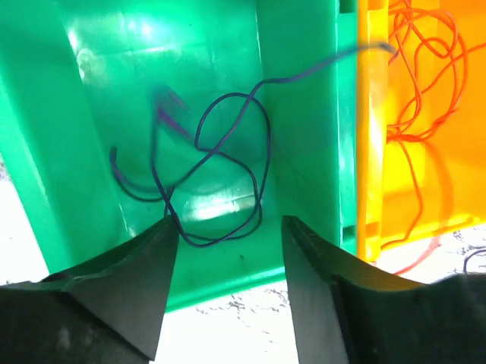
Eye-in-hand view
Centering the tool tip on the green bin at (83, 64) calls for a sideways translation of 3 inches to the left.
Horizontally, the yellow plastic bin at (449, 162) is offset from the gripper to the right.
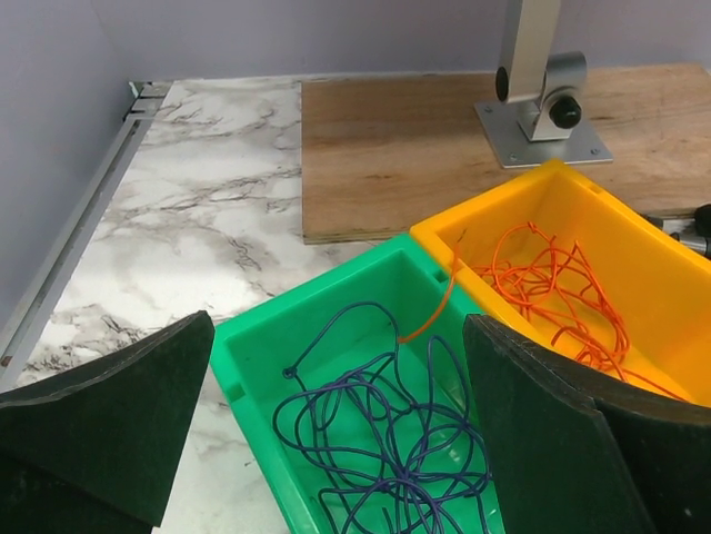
Centering the tool tip on the yellow plastic bin at (652, 278) calls for a sideways translation of 7 inches to the right.
